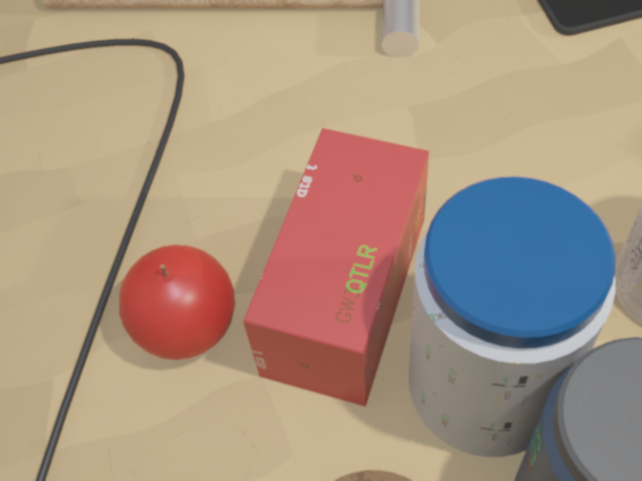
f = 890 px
Nearer to camera: the jar seen at <504, 308>, or the box seen at <339, 266>?
jar

quick q: the spot at <593, 273> under 500 millimetres from the cam? (Y/N)
Y

What's the z-distance of the spot at <539, 396> from the camera in mm? Digits only.
412

Tell me how far it is between the jar seen at <504, 308> and the box seen at <339, 266>. Report lengths in mm. Digits only.
124

distance from camera to the spot at <561, 379> in mm? Digits only.
382

